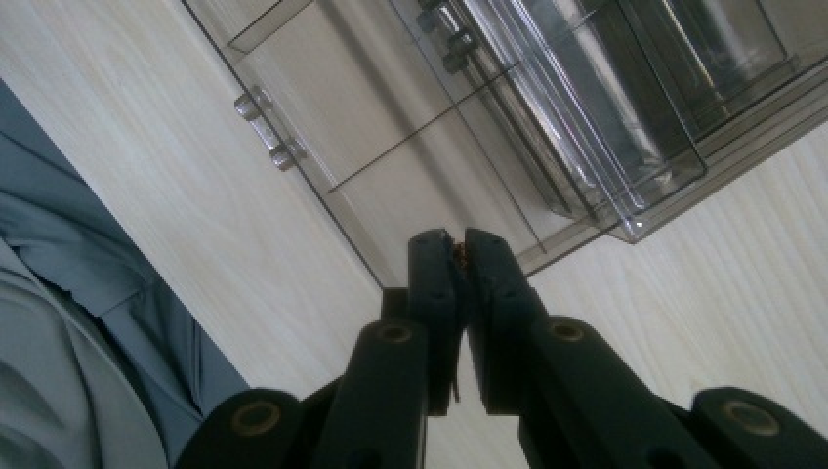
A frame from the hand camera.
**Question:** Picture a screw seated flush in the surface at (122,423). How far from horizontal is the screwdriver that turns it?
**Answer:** 78°

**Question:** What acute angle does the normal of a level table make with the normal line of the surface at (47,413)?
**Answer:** 52°

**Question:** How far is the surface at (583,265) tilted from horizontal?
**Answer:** 0°

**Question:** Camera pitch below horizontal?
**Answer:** 79°

